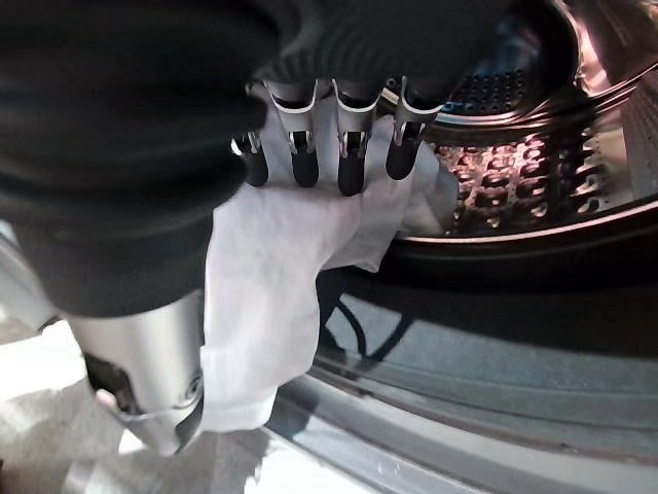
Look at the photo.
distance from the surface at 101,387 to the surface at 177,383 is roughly 0.016 m
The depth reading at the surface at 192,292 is 0.071 m.
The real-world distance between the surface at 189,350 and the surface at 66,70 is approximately 0.060 m.
